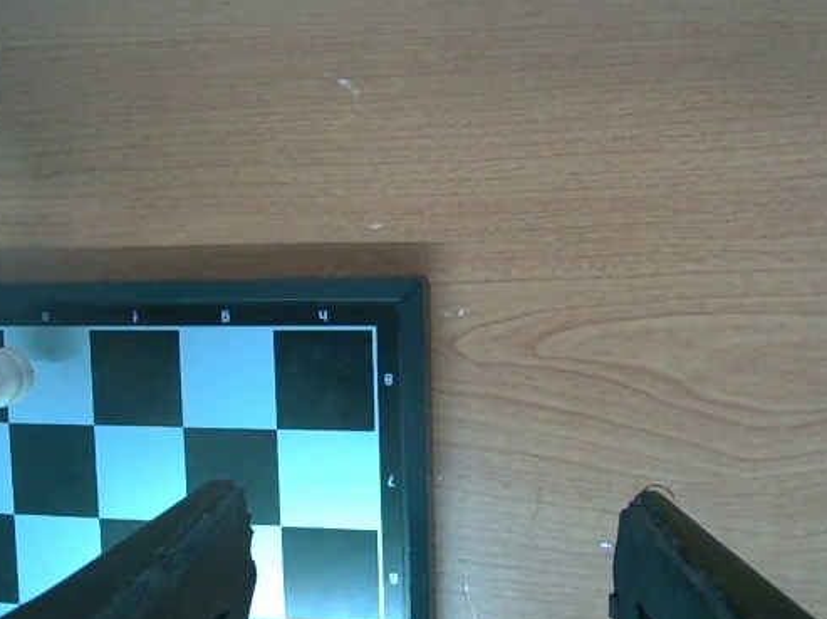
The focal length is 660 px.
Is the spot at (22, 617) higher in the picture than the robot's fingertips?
No.
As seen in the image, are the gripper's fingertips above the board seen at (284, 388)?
No.
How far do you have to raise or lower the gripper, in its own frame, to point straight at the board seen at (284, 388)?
You'd move 45 mm down.
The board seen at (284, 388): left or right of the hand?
Easy: left.
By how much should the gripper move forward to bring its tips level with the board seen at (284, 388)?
The board seen at (284, 388): 100 mm.
